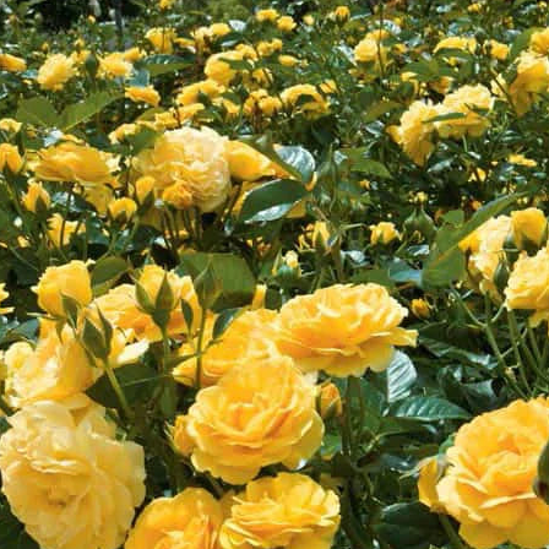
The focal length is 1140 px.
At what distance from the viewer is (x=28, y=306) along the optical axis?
128 cm

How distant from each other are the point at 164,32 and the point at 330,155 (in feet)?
7.22

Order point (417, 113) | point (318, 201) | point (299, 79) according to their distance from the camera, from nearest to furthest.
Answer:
point (318, 201), point (417, 113), point (299, 79)

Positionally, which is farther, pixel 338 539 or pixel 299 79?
pixel 299 79

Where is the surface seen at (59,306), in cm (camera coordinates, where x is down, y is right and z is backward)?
(2, -14, -72)

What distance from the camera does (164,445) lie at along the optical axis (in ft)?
2.39

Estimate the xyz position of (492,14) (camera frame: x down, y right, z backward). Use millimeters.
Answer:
(-557, 465, -2434)

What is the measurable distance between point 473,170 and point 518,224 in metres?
0.84

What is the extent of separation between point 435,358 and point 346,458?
0.56 m

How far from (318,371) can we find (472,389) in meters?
0.34

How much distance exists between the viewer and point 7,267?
4.38 ft

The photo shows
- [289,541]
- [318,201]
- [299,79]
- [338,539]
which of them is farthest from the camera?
[299,79]

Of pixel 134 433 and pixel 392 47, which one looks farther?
pixel 392 47

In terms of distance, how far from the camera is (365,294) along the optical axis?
2.36 feet

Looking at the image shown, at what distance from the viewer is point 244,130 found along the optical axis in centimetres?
194

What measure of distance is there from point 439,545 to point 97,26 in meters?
2.90

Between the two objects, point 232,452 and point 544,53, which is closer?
point 232,452

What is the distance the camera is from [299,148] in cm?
113

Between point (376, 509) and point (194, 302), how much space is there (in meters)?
0.19

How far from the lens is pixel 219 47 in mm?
3187

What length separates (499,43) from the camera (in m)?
2.19

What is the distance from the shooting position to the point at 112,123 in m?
2.33

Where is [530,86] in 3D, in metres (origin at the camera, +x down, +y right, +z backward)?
(-0.28, 0.38, -1.70)
